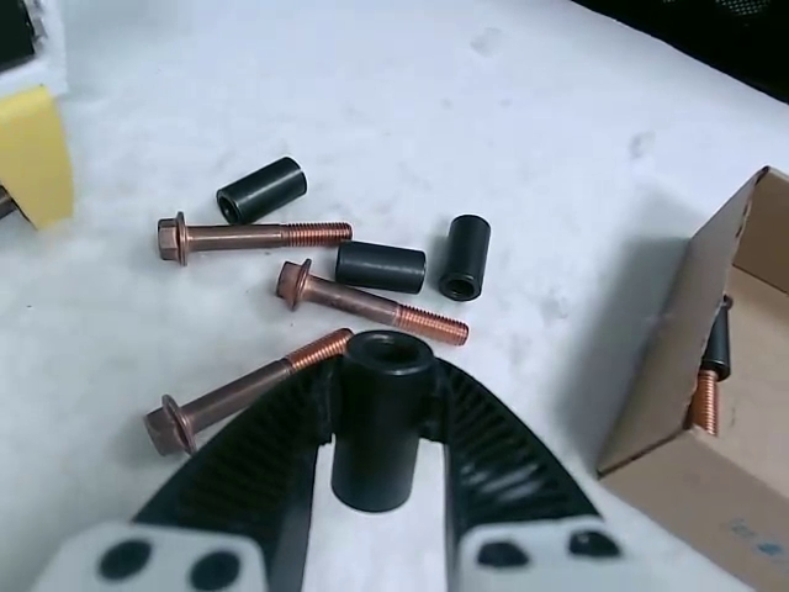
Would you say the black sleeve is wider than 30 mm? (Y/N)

N

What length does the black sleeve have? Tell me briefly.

Looks like 43 mm.

